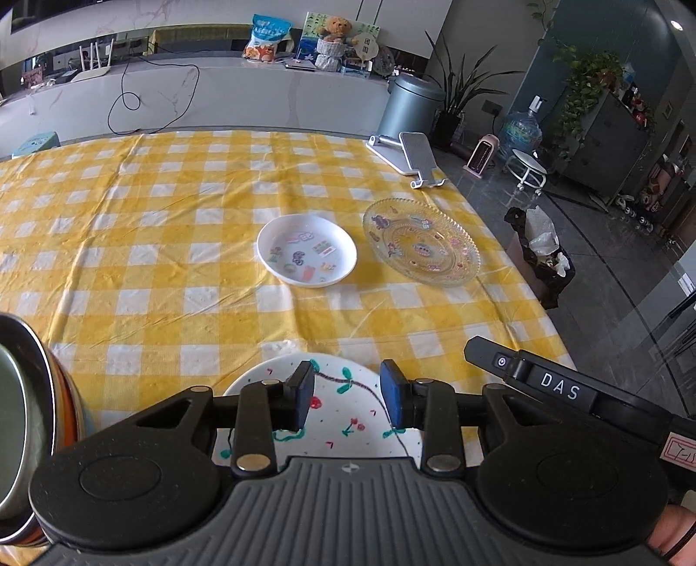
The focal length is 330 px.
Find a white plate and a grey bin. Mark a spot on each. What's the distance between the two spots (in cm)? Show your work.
White plate: at (305, 250), depth ≈ 31.0 cm
Grey bin: at (414, 101), depth ≈ 121.6 cm
Gap in the image plane ≈ 84.5 cm
Depth gap = 121.6 − 31.0 = 90.6 cm
Straight-line distance = √(gap in the image plane² + depth gap²) = √(84.5² + 90.6²) = 123.9 cm
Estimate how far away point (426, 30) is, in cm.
129.4
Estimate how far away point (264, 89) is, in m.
1.19
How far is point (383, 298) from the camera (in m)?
0.30
